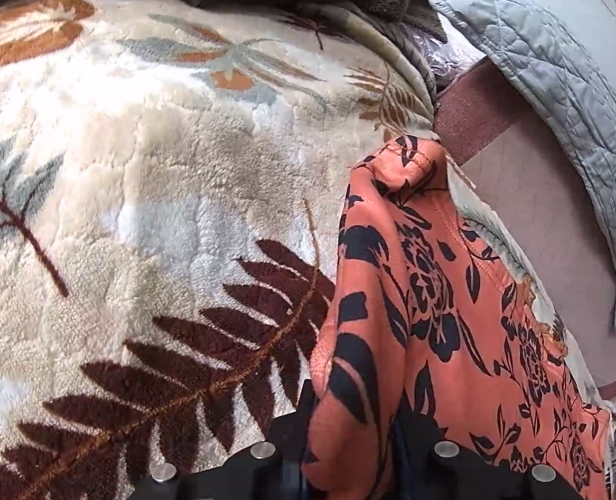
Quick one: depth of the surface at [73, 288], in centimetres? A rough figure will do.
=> ~9 centimetres
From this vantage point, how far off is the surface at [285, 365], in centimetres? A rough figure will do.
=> ~13 centimetres
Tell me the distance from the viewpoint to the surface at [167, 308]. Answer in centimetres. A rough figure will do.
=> ~11 centimetres
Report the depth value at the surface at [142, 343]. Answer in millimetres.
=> ~95 millimetres
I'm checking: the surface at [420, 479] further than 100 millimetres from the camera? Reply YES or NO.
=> NO
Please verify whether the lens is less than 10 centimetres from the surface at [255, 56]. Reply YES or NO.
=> NO
